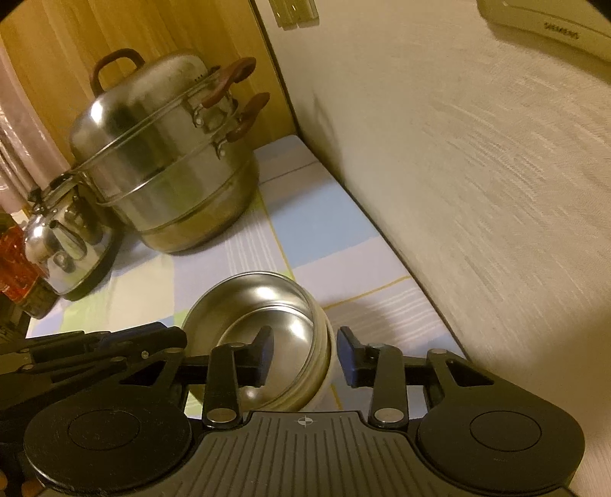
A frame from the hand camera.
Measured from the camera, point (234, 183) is 40.3cm away.
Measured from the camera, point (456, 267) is 20.6cm away.
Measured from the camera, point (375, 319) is 27.9cm away.
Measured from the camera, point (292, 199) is 44.5cm away.
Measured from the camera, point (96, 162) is 29.2cm away.
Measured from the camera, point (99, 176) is 31.1cm away.
